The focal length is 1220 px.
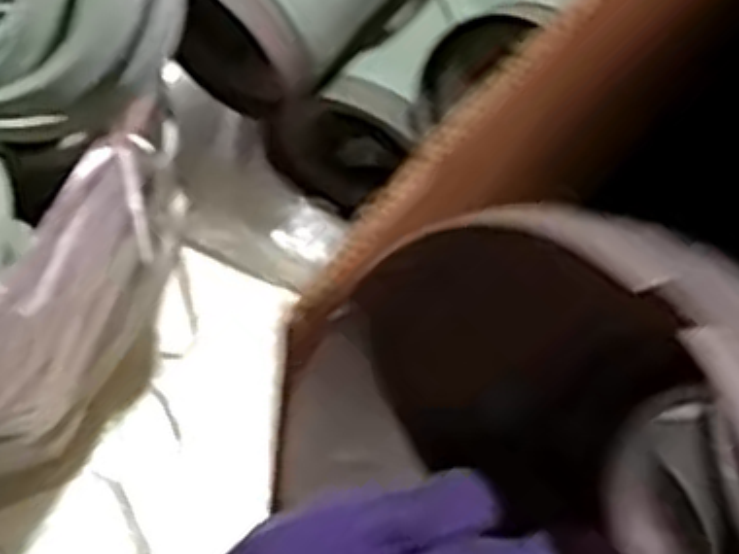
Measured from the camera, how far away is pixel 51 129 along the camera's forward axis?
0.706 m

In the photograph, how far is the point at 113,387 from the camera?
98.8 centimetres

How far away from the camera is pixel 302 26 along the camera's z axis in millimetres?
904

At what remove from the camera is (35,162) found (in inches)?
29.79

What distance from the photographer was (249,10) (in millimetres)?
901

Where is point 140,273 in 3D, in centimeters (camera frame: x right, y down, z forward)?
(-18.2, -0.3, 95.5)

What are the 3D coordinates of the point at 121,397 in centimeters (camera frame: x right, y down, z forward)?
(-20.7, 10.1, 100.2)

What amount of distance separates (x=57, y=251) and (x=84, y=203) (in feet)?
0.112

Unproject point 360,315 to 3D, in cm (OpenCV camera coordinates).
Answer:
(-0.3, 1.1, 36.6)

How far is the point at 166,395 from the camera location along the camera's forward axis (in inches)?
41.33

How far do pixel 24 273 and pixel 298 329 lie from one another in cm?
39.6

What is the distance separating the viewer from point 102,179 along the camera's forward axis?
2.398ft

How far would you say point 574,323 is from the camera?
1.198ft

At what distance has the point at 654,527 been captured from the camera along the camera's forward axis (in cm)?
36.5
